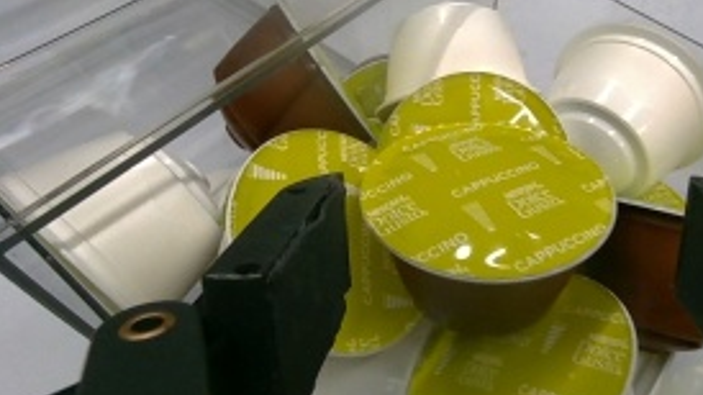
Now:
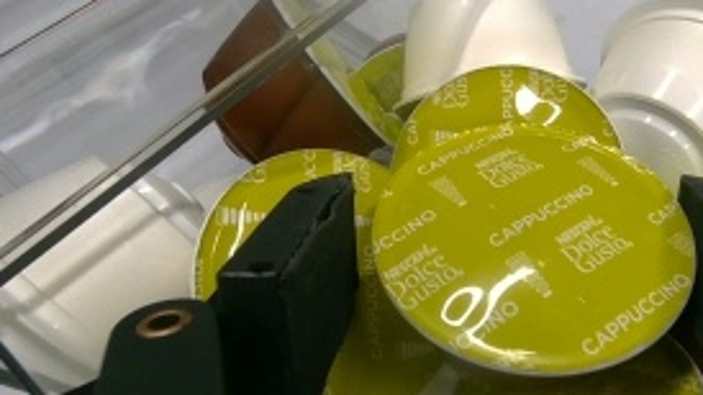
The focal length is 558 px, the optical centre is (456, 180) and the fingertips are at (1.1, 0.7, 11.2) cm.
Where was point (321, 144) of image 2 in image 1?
[323, 126]
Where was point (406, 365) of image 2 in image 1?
[389, 313]
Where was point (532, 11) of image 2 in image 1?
[498, 32]
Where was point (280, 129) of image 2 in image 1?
[280, 120]
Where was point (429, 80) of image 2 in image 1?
[409, 85]
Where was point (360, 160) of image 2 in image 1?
[353, 142]
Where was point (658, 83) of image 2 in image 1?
[600, 91]
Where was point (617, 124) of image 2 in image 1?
[565, 123]
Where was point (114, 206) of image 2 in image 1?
[139, 170]
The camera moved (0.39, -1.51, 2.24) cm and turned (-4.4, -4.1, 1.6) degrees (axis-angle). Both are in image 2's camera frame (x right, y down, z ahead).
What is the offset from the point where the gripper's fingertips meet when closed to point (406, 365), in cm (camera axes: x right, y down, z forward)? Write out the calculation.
Same point in image 1: (389, 313)
Lens distortion: small
With the camera's turn undone = (389, 313) rotated by (4.4, 4.1, -1.6) degrees = (433, 269)
Parallax in y = 269 − 365 = -96 px
Pixels from centre = 269 − 180 = 89 px
Depth = (focal length × move down − pixels from centre × move ahead) / parallax = (558 × (-1.51) − 89 × 2.24) / (-96) = (-842.58 − 199.36) / (-96) = -1041.94 / (-96) = 10.9 cm
Right of the camera = (x − centre x) × depth / focal length = (406 − 456) × 10.9 / 558 = -1.0 cm
Down from the camera = (y − centre y) × depth / focal length = (365 − 180) × 10.9 / 558 = 3.6 cm
From the fingertips = (right, down, depth) − fingertips = (-1.0, 3.6, 10.9) − (1.1, 0.7, 11.2) = (-2.1, 2.9, -0.3) cm
Between the fingers? no
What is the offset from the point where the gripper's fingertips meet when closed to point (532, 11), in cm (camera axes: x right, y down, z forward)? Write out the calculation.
Same point in image 1: (498, 32)
Lens distortion: small
With the camera's turn undone = (498, 32) rotated by (4.4, 4.1, -1.6) degrees = (535, -18)
Parallax in y = -18 − 11 = -29 px
Pixels from centre = -18 − 180 = -198 px
Depth = (focal length × move down − pixels from centre × move ahead) / parallax = (558 × (-1.51) − (-198) × 2.24) / (-29) = (-842.58 − (-443.52)) / (-29) = -399.06 / (-29) = 13.8 cm
Right of the camera = (x − centre x) × depth / focal length = (532 − 456) × 13.8 / 558 = 1.9 cm
Down from the camera = (y − centre y) × depth / focal length = (11 − 180) × 13.8 / 558 = -4.2 cm
From the fingertips = (right, down, depth) − fingertips = (1.9, -4.2, 13.8) − (1.1, 0.7, 11.2) = (0.8, -4.9, 2.6) cm
Between the fingers? no
